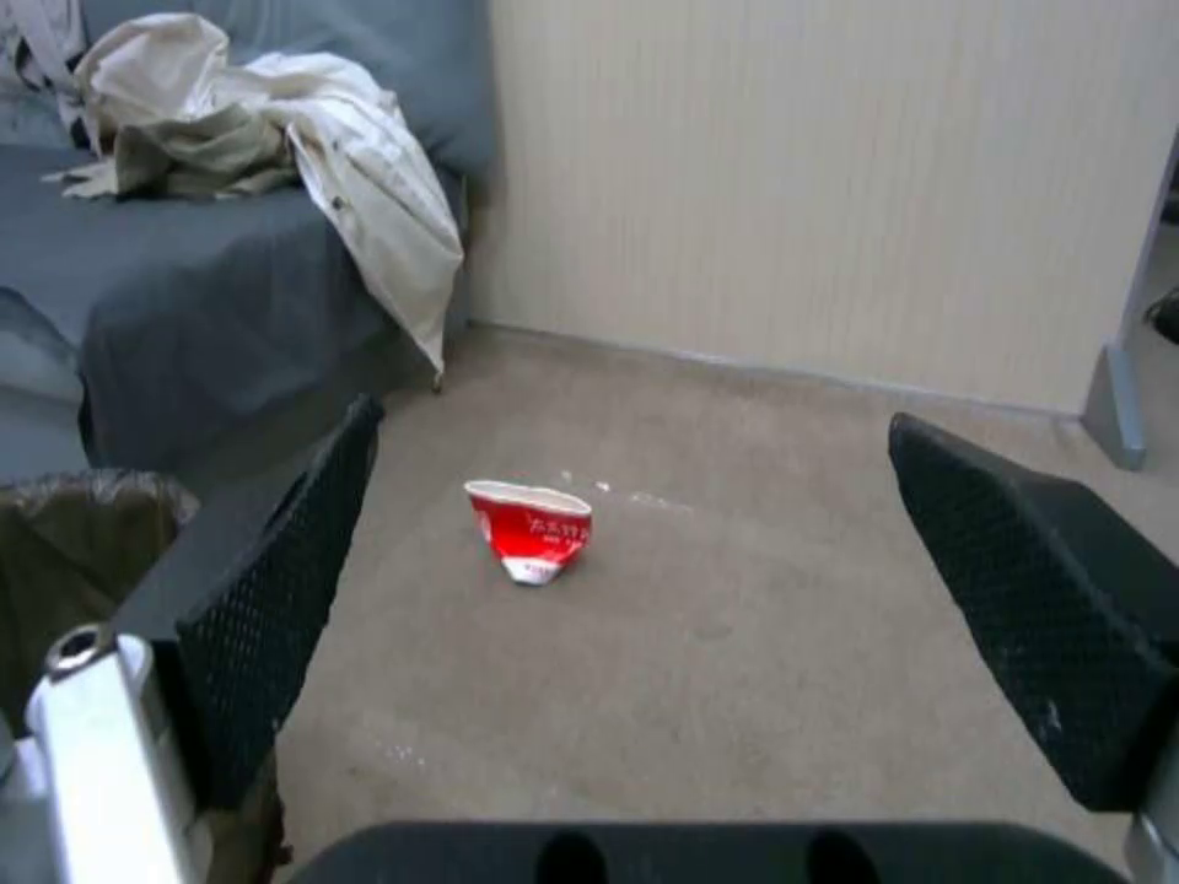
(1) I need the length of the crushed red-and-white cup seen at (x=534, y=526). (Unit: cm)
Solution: 12.9 centimeters
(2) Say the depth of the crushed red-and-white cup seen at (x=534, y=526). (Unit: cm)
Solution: 71.8 centimeters
